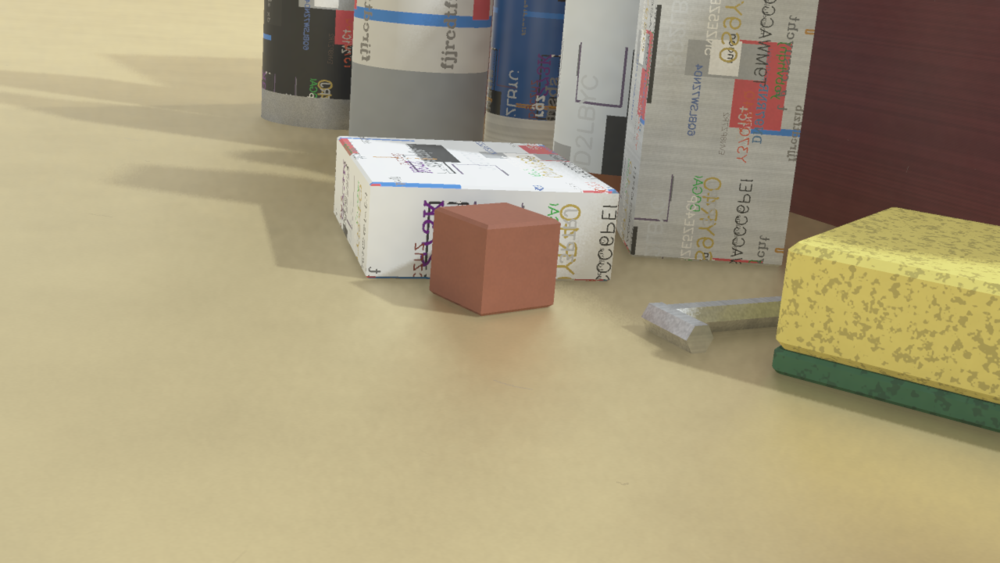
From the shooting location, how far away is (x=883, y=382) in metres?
0.281

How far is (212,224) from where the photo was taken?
40.0 centimetres

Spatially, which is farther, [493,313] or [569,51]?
[569,51]

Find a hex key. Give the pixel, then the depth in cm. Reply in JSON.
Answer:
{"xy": [718, 314], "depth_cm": 32.3}

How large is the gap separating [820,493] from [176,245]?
21.5cm

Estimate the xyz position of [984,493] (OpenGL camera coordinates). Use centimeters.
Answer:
(9.2, -4.0, -23.6)

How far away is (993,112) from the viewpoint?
1.346 feet

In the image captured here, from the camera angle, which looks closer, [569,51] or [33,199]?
[33,199]

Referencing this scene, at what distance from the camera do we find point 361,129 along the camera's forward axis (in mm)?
539

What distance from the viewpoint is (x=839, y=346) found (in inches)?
11.22

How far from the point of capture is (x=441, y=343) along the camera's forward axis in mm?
298

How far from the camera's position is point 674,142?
39.1 centimetres

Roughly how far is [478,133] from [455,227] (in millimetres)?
227

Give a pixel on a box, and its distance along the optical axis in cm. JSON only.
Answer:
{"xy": [452, 173], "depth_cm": 36.6}

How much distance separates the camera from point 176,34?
3.509 feet

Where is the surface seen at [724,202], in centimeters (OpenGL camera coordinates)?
(7.2, 2.5, -39.7)

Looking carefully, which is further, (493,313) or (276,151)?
(276,151)

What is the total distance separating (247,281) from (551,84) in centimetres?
28.4

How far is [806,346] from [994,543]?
3.23 inches
